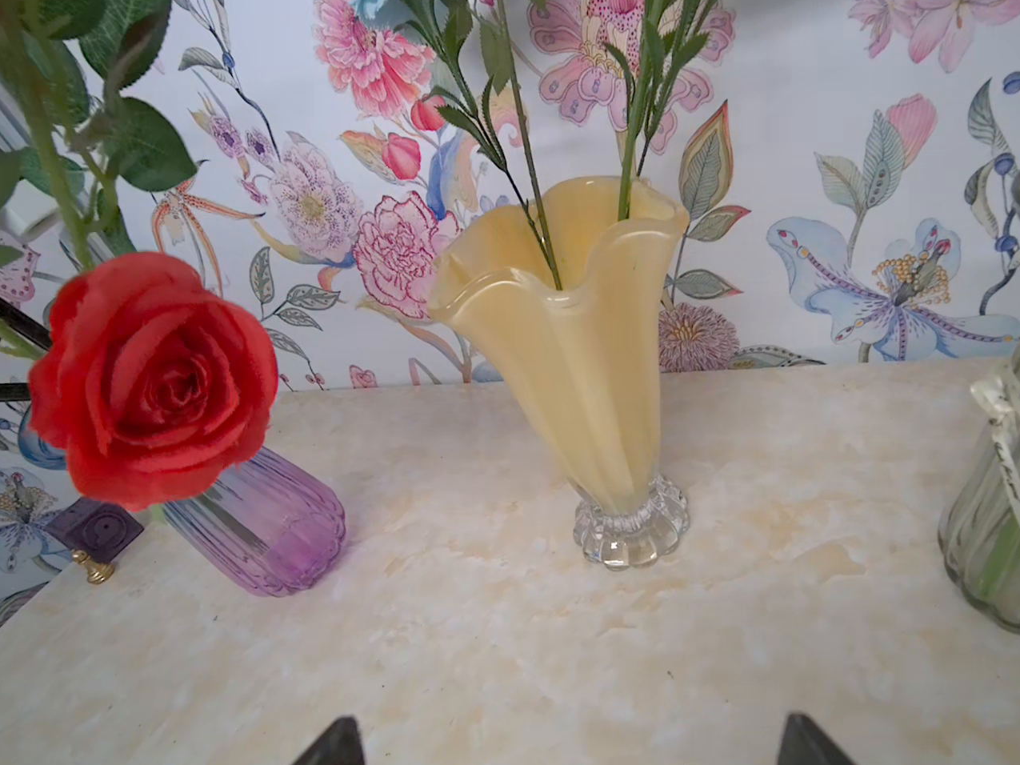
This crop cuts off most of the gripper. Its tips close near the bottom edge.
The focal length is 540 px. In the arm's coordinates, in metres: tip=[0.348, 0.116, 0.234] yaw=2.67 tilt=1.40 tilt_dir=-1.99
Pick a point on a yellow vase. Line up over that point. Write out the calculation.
Yellow vase: pixel (591, 362)
Going straight down, the gripper lands: below the image
Error right in the image ≈ -0.002 m
Error up in the image ≈ 0.201 m
Image right, in the arm's axes = (cos(yaw), sin(yaw)) = (cos(2.67), sin(2.67)) = (-0.891, 0.454)
Image up, in the arm's axes = (-sin(yaw), cos(yaw)) = (-0.454, -0.891)
Move = error right × image right + error up × image up = -0.002 × (-0.891, 0.454) + 0.201 × (-0.454, -0.891) = (-0.089, -0.180) m
New position = tip + move = (0.348, 0.116) + (-0.089, -0.180) = (0.259, -0.064) m
Distance to move = √((-0.089)² + (-0.180)²) = 0.201 m
Already lined up (within 0.02 m)? 0.201 ≥ 0.02, so no
